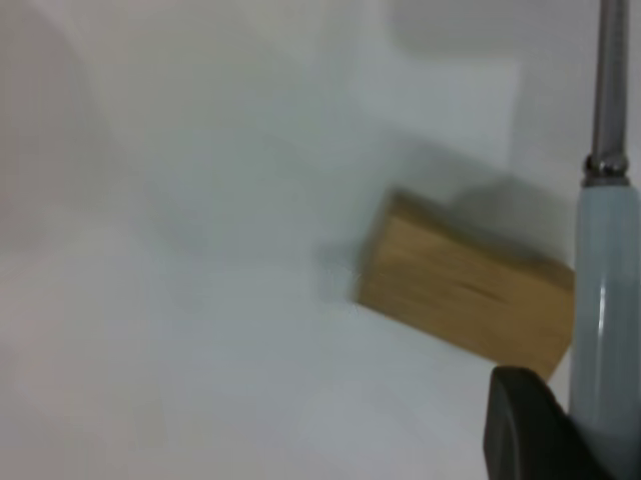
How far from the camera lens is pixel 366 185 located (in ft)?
0.763

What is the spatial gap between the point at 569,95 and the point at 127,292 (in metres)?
0.189

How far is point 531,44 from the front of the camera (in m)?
0.209

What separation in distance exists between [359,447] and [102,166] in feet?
0.529

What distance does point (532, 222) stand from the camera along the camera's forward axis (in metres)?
0.225

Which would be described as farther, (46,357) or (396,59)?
(46,357)

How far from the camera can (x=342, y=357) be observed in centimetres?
25.5

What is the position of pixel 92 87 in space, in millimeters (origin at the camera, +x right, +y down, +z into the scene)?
(-84, -60, 233)

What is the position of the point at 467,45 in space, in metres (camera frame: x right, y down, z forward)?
(0.052, -0.069, 0.211)

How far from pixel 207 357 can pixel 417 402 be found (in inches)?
3.61

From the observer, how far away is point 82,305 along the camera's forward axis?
0.266 meters

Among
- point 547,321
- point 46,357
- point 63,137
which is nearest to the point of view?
point 547,321

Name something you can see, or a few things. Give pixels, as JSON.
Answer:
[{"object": "blue spoon", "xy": [604, 290]}]

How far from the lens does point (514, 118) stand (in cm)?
21.7

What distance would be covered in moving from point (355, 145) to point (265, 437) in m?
0.138

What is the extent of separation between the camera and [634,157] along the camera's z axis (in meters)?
0.217

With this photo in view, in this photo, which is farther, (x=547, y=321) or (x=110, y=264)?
(x=110, y=264)

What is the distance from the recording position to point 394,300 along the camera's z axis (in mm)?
208
